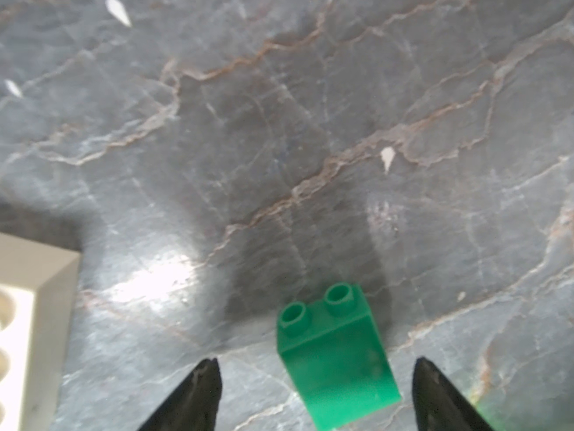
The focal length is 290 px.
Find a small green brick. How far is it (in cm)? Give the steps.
Pixel: (337, 356)
Edges: (312, 303), (362, 416)
Size in pixels = sqrt((362 - 312)^2 + (416 - 303)^2) = 124 px
Actual size ≈ 4.1 cm
Distance from the camera = focal length * actual size / size in pixels = 290 * 4.1 / 124 = 9.6 cm
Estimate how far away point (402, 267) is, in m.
0.11
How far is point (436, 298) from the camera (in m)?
0.11
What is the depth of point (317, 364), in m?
0.09
